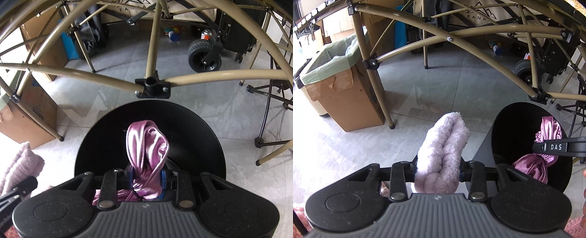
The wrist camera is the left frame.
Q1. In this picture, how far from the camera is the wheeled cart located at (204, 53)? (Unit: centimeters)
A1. 52.2 cm

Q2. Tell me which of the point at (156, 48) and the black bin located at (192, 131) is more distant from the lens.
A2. the black bin located at (192, 131)

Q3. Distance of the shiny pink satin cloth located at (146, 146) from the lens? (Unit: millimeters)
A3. 121 mm

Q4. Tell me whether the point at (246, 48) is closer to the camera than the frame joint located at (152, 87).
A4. nope

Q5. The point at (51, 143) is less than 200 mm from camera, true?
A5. nope

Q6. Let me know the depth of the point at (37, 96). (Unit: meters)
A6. 0.433 m

